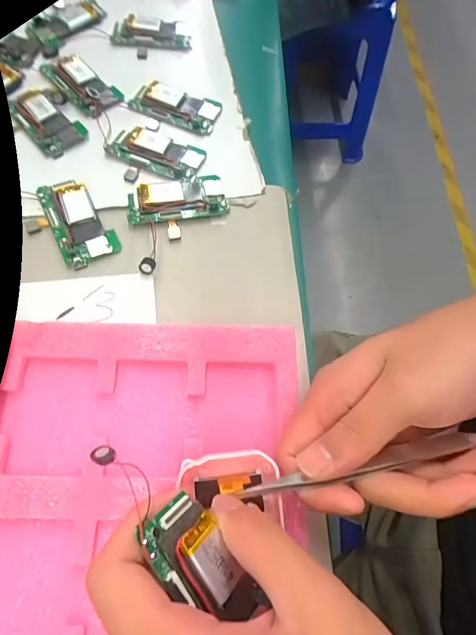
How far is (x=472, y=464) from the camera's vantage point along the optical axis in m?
0.19

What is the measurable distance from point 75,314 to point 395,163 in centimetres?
137.0

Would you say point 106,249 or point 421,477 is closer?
point 421,477

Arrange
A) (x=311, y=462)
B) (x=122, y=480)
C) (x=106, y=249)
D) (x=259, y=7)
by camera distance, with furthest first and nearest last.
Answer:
(x=259, y=7) → (x=106, y=249) → (x=122, y=480) → (x=311, y=462)

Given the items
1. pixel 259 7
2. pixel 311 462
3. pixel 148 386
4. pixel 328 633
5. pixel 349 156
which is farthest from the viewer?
pixel 349 156

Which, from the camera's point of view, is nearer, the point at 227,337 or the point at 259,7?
the point at 227,337

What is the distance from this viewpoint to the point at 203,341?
255 mm

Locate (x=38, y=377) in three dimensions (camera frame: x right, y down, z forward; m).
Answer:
(-0.119, 0.036, 0.245)

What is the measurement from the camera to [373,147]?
1.30 meters

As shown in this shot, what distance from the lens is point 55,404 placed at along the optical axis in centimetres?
24.2

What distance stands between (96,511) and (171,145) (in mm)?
263

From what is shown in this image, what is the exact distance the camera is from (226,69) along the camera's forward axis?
1.192ft

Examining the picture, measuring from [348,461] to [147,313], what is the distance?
156 mm

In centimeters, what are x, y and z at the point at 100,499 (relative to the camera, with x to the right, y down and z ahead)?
(-7.3, 9.7, 21.7)

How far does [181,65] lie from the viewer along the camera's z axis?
0.38 meters

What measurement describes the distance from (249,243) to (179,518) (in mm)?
196

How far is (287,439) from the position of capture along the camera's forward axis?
0.21 metres

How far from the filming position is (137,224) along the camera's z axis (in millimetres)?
297

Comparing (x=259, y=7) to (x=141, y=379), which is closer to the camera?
(x=141, y=379)

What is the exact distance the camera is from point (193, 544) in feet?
0.54

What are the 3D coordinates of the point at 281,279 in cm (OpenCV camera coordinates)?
(3.1, -2.7, 29.7)

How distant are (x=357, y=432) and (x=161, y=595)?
4.12 inches

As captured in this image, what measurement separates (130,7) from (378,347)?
42.9 cm
